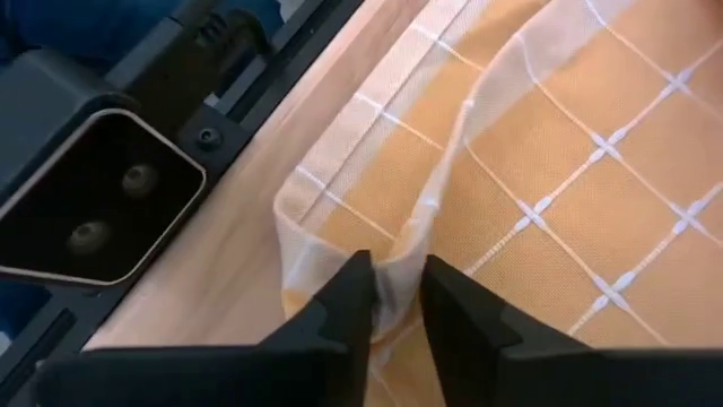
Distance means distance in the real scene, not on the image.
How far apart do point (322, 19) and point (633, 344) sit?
149mm

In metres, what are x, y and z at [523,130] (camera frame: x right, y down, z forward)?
(0.054, -0.025, 0.121)

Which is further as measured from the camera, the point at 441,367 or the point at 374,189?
the point at 374,189

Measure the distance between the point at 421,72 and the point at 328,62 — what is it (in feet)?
0.11

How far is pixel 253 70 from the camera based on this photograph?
13.5 cm

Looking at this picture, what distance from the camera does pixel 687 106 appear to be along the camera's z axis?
11.9cm

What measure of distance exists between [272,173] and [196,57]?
42 mm

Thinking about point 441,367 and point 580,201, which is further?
point 580,201

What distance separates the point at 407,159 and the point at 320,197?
32mm

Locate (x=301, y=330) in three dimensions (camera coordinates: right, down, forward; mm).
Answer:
(-10, 21, 61)

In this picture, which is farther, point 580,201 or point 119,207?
point 580,201

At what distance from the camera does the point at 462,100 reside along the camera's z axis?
12.6 cm

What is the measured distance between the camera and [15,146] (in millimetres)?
72

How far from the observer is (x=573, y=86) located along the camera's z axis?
124mm

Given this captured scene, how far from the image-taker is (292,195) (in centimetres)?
12.1

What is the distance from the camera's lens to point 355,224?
11.8cm

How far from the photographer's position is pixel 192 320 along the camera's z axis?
114mm
